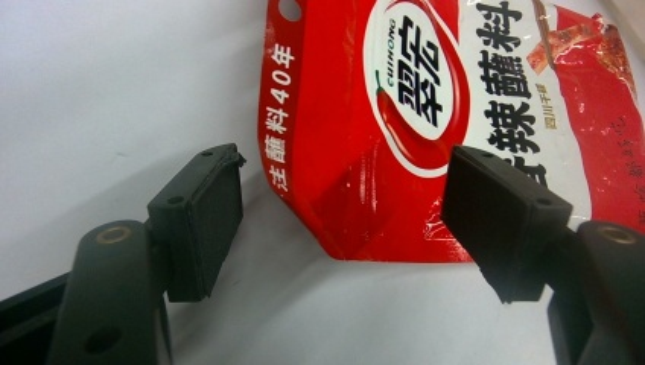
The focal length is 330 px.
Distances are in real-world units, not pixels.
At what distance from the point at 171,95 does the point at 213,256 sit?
64mm

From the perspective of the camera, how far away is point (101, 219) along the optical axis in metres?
0.099

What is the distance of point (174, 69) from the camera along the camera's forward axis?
11.6 centimetres

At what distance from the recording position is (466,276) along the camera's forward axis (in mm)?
139

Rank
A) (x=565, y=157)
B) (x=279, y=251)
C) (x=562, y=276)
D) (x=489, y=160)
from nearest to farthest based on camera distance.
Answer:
1. (x=562, y=276)
2. (x=489, y=160)
3. (x=279, y=251)
4. (x=565, y=157)

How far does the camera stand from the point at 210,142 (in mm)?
115

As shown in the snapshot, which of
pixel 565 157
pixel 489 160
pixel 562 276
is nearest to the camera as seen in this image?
pixel 562 276

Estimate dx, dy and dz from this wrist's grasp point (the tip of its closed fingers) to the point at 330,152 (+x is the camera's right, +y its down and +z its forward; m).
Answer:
(-0.002, -0.005, 0.000)

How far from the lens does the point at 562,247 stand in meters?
0.070

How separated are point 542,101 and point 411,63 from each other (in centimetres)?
7.5

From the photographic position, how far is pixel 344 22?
0.119 m

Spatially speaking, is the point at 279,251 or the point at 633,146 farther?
the point at 633,146

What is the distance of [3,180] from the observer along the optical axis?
93mm

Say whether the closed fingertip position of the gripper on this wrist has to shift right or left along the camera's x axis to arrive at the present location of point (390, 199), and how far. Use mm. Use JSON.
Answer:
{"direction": "right", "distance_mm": 20}

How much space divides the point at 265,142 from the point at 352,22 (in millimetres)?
62

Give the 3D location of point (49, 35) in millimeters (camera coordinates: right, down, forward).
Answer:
(-87, -47, 105)

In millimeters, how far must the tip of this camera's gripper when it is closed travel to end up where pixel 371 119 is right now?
27

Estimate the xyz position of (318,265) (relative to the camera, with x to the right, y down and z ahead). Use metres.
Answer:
(-0.001, 0.030, 0.118)

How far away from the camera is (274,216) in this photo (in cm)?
11.7

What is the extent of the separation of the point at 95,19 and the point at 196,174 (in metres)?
0.076

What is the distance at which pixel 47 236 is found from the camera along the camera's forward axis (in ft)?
0.306

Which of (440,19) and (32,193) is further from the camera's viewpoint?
(440,19)

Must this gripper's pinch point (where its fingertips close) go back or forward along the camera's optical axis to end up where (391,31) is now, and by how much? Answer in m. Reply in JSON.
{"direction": "forward", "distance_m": 0.028}

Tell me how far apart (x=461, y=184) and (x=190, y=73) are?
99mm

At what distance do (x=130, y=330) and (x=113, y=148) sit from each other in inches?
2.95

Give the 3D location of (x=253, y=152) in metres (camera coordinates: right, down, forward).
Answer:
(-0.025, -0.011, 0.119)

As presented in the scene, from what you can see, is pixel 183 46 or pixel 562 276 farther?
pixel 183 46
